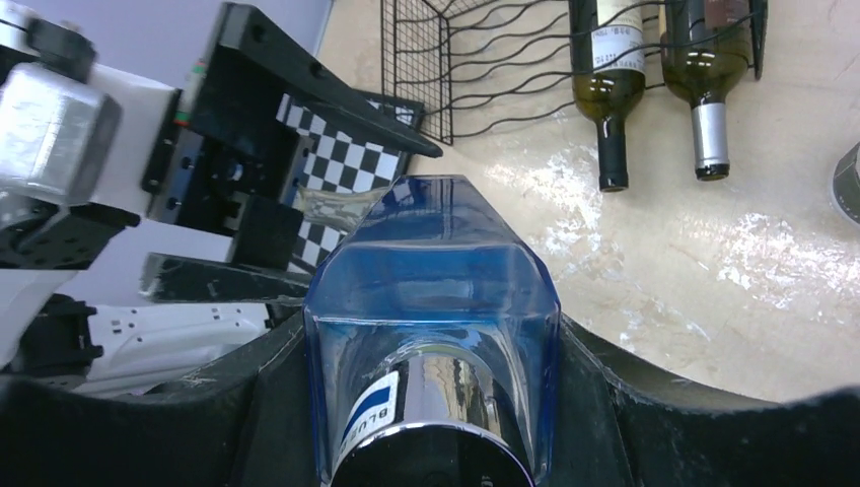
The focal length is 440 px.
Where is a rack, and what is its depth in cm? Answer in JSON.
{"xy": [476, 53], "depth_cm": 62.5}
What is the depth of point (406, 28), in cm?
69.8
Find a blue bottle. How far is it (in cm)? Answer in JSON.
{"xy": [434, 311], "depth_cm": 10.5}
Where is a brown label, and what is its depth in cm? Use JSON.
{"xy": [718, 20], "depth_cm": 39.7}
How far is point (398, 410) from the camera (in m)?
0.08
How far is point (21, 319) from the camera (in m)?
0.35
